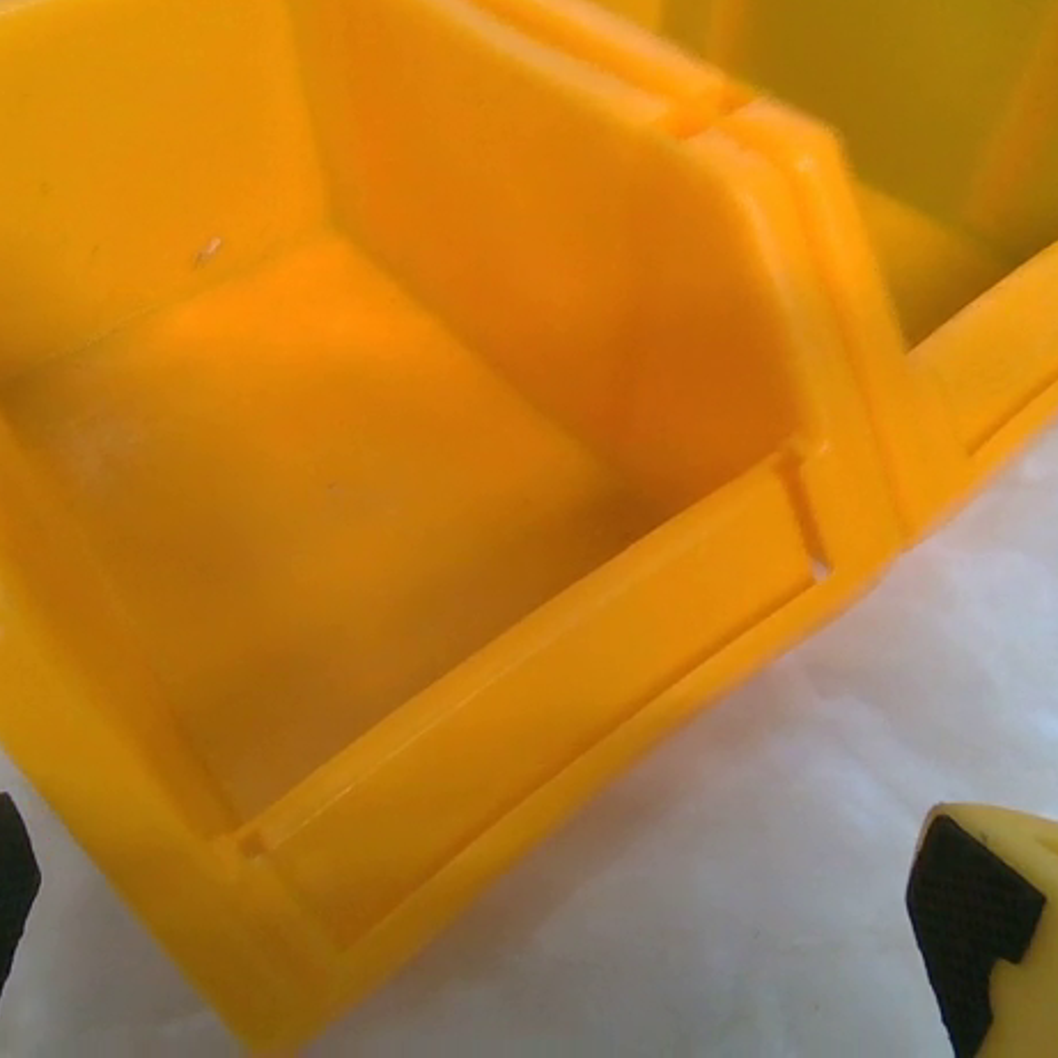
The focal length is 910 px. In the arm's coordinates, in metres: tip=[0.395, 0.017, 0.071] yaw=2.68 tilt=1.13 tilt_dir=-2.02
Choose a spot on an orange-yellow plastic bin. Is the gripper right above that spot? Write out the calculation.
Orange-yellow plastic bin: at (331, 345)
Where the gripper would land: (473, 970)
Error right in the image ≈ -0.034 m
Error up in the image ≈ 0.137 m
Image right, in the arm's axes = (cos(yaw), sin(yaw)) = (cos(2.68), sin(2.68)) = (-0.895, 0.445)
Image up, in the arm's axes = (-sin(yaw), cos(yaw)) = (-0.445, -0.895)
Move = error right × image right + error up × image up = -0.034 × (-0.895, 0.445) + 0.137 × (-0.445, -0.895) = (-0.031, -0.138) m
Goal = tip + move = (0.395, 0.017) + (-0.031, -0.138) = (0.364, -0.121) m
Distance to move = √((-0.031)² + (-0.138)²) = 0.141 m
Lined up (within 0.02 m)? 0.141 ≥ 0.02, so no
